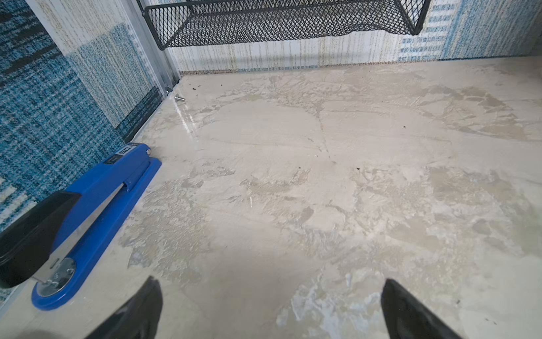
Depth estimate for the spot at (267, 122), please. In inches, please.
11.8

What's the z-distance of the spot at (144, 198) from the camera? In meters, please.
0.240

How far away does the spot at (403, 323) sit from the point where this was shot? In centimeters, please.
8.2

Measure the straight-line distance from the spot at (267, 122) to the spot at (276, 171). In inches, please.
3.3

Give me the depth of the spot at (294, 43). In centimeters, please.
37.6

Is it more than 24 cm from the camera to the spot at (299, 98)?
yes

